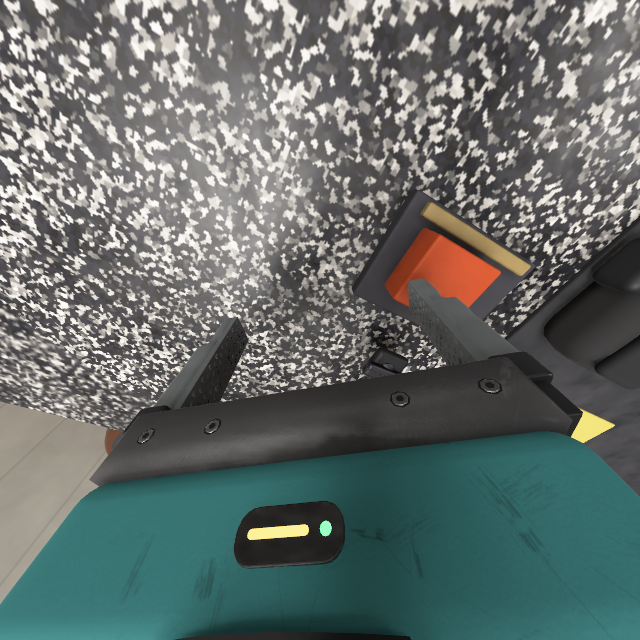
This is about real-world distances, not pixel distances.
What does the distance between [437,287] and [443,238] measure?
3.3 centimetres

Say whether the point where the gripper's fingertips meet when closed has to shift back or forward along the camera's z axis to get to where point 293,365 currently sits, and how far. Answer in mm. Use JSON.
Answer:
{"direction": "forward", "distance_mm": 105}

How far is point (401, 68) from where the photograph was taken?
0.138 meters

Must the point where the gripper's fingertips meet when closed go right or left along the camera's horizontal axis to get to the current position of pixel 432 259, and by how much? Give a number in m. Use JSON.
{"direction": "right", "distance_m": 0.072}

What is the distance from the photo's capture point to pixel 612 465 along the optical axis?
1.175 ft

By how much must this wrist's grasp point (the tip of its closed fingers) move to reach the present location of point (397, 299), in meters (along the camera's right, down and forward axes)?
(0.054, -0.010, 0.012)

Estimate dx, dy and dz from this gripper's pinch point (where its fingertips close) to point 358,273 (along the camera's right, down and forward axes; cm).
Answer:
(3.2, -3.6, 5.0)

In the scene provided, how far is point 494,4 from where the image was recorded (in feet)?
0.410

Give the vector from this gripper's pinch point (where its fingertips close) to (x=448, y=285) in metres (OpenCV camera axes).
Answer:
(0.087, -0.019, 0.007)

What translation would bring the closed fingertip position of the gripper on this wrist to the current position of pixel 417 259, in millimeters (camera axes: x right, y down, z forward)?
(64, -36, 3)

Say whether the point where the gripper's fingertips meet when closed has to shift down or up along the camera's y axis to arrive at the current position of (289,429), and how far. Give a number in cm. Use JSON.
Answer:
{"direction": "down", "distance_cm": 3.2}

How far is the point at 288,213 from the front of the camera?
178 mm

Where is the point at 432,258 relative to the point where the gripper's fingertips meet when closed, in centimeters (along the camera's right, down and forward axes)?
(7.2, -3.5, -0.3)

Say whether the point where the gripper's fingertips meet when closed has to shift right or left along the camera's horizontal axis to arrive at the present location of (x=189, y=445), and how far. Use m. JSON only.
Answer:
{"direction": "left", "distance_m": 0.035}

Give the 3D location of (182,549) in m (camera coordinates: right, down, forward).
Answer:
(-0.024, 0.040, 0.041)

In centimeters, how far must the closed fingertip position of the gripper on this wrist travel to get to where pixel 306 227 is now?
7.6

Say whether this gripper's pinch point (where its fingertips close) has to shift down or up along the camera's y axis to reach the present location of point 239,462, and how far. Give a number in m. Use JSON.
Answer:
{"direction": "down", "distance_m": 0.038}

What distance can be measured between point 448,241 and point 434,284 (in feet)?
0.094

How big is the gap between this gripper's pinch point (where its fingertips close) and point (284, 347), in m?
0.105

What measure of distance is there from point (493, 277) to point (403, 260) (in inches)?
2.35
